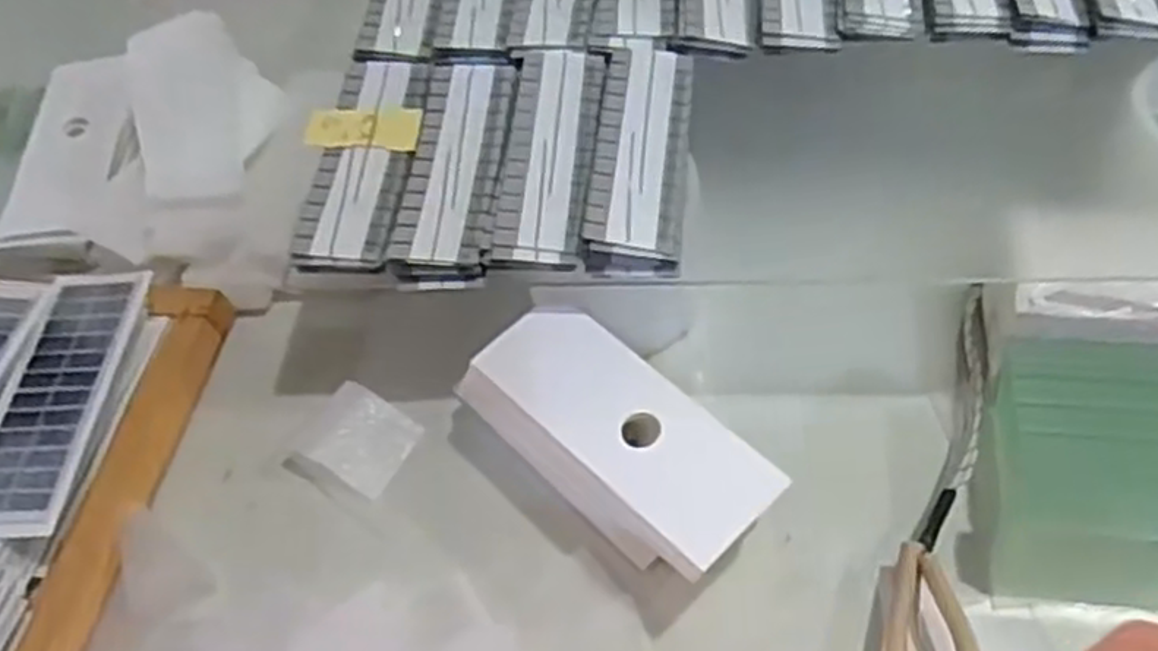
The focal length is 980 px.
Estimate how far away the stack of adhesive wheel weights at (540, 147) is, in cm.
45.7
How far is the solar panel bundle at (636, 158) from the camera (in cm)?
45.7
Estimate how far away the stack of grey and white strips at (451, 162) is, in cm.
45.8
